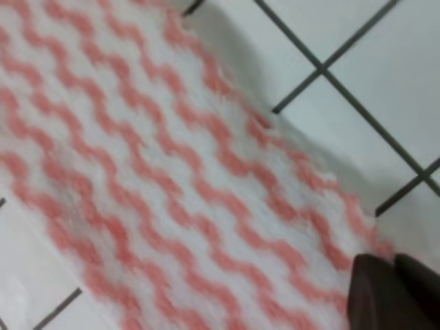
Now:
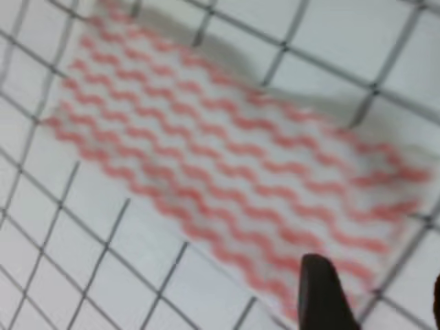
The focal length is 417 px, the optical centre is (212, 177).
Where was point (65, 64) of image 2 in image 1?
out of view
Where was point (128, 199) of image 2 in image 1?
[5, 200]
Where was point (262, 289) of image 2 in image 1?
out of view
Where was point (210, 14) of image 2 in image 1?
out of view
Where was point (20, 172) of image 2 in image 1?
out of view
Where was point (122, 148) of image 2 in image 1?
[17, 124]
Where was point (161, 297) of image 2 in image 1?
out of view
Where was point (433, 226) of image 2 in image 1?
out of view
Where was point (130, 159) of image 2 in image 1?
[27, 144]
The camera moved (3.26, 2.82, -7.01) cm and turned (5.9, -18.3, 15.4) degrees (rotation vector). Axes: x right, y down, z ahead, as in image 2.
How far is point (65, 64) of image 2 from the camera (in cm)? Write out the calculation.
In image 1: out of view, so can't triangulate
Depth by eye ≈ 28.0 cm
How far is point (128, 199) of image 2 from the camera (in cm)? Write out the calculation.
In image 1: (5, 200)
Lens distortion: small
Without the rotation = (5, 200) rotated by (-5.9, 18.3, -15.4) degrees = (167, 272)
Parallax in y = 272 − 199 = 73 px
Pixels from centre = 272 − 177 = 95 px
Depth = (focal length × move down − pixels from centre × move ahead) ÷ parallax = (417 × 2.82 − 95 × (-7.01)) ÷ 73 = (1175.94 − (-665.95)) ÷ 73 = 1841.89 ÷ 73 = 25.2 cm
